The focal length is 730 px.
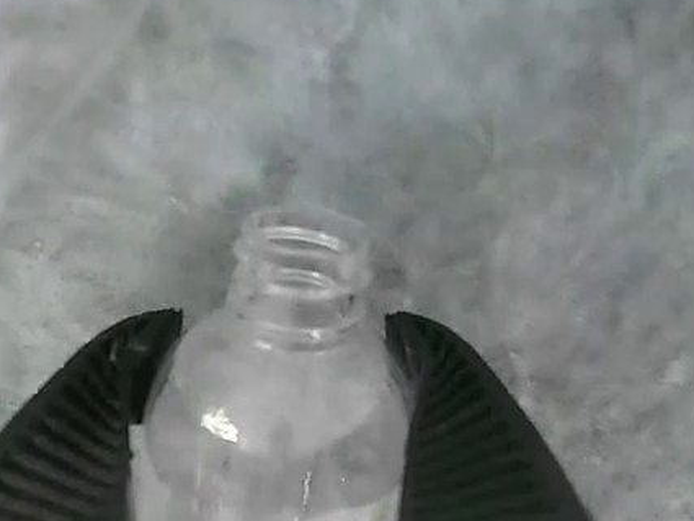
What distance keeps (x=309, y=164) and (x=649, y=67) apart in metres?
0.057

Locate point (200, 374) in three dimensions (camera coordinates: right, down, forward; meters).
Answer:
(-0.024, 0.018, 0.118)

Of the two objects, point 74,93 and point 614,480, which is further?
point 614,480

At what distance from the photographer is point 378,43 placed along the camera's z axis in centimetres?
11.4

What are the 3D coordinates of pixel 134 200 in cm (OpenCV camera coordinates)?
(-3.6, -1.0, 12.2)

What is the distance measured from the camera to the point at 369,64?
115 millimetres

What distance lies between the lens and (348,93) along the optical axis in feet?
0.384

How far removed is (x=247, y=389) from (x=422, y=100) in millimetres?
54

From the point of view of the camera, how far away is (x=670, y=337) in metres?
0.140

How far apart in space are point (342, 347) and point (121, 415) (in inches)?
1.43

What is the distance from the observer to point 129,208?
122 millimetres

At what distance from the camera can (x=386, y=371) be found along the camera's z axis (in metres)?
0.121

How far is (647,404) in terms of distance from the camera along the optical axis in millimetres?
146

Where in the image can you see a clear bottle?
(299, 267)

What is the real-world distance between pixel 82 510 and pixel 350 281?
2.11 inches

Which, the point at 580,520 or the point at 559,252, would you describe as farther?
the point at 559,252

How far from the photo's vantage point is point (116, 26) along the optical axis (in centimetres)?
11.1
